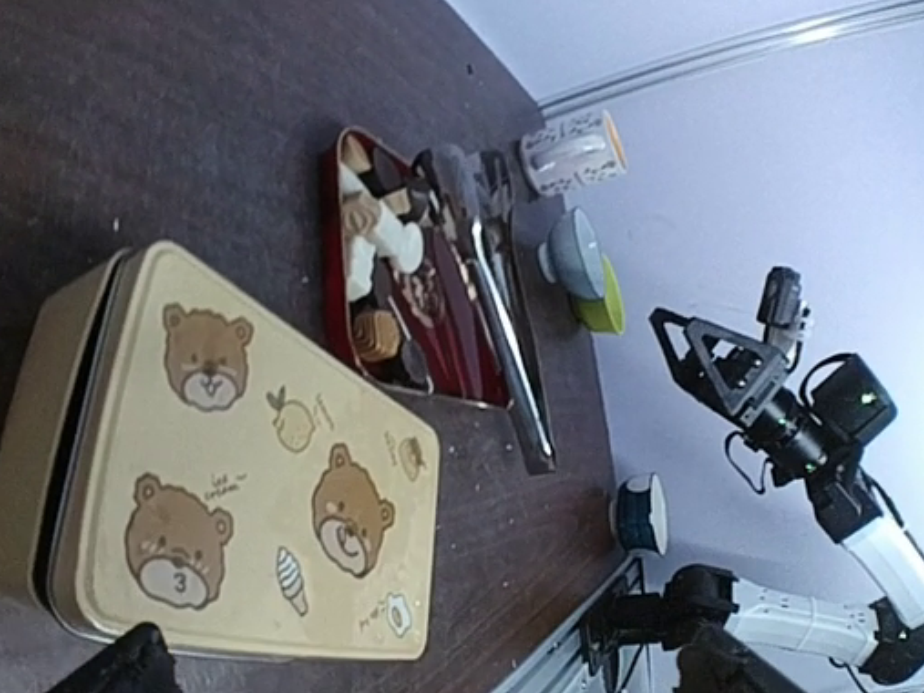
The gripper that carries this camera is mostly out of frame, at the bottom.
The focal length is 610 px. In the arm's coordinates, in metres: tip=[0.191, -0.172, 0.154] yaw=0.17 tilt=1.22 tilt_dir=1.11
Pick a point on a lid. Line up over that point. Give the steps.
Lid: at (254, 491)
Spot straight below the gripper: (40, 607)
Gap right in the picture ≈ 0.044 m
Gap up in the picture ≈ 0.047 m
Picture right, in the arm's axes = (cos(yaw), sin(yaw)) = (cos(0.17), sin(0.17)) = (0.986, 0.169)
Picture up, in the arm's axes = (-sin(yaw), cos(yaw)) = (-0.169, 0.986)
Move = gap right × picture right + gap up × picture up = 0.044 × (0.986, 0.169) + 0.047 × (-0.169, 0.986) = (0.035, 0.054) m
Goal = tip + move = (0.191, -0.172) + (0.035, 0.054) = (0.226, -0.118) m
Length of the move = √(0.035² + 0.054²) = 0.064 m
Lined up already (within 0.02 m)? 0.064 ≥ 0.02, so no
